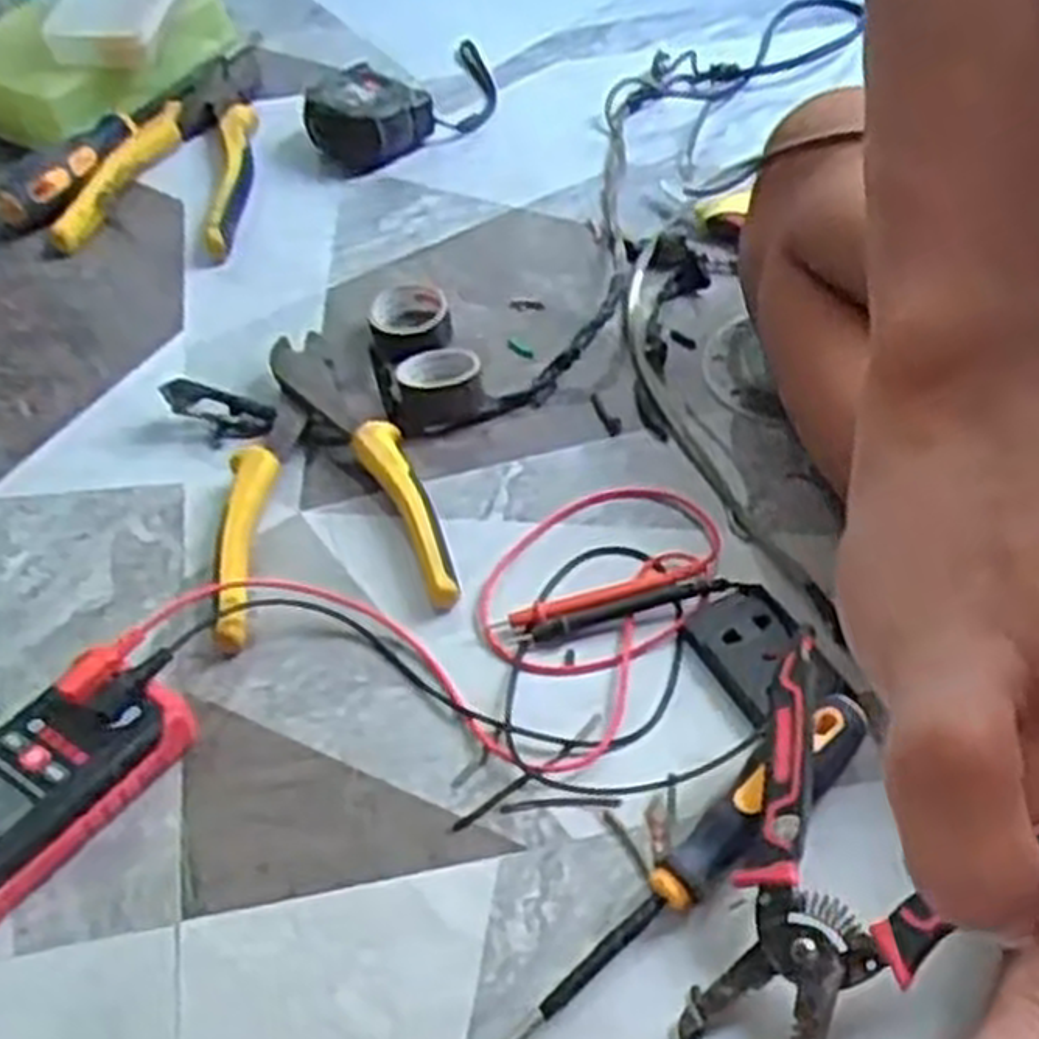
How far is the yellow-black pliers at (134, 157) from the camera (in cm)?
74.6
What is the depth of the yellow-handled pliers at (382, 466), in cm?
59.2
